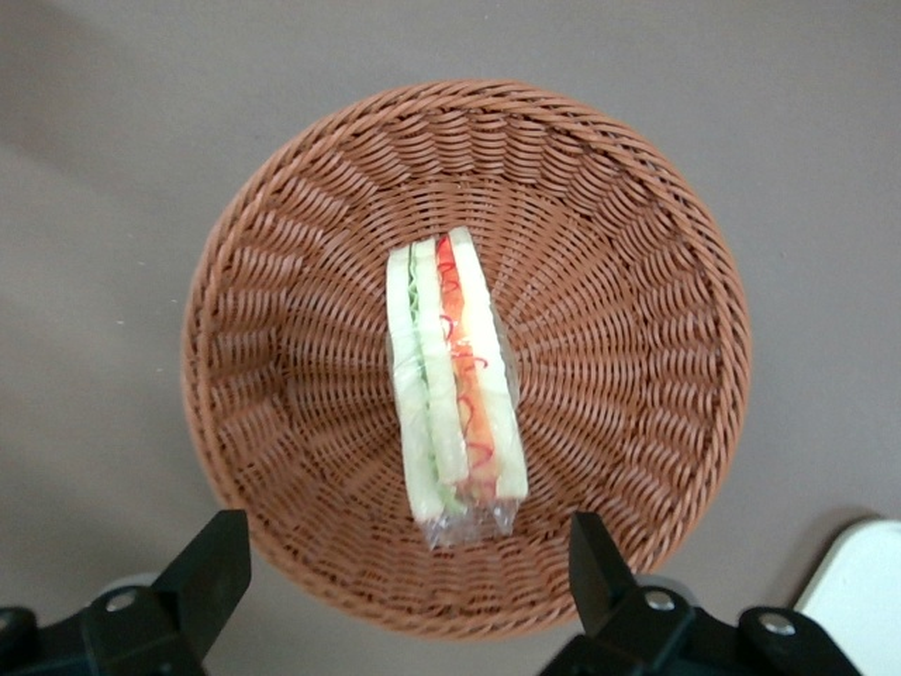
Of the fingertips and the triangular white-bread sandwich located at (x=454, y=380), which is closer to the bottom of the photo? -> the fingertips
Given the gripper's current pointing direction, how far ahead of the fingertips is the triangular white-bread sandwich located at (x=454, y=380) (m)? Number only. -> 0.076
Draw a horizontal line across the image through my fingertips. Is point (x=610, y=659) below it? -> yes
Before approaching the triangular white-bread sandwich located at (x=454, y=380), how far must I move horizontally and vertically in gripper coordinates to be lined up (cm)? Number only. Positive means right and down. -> [+1.2, -2.5]
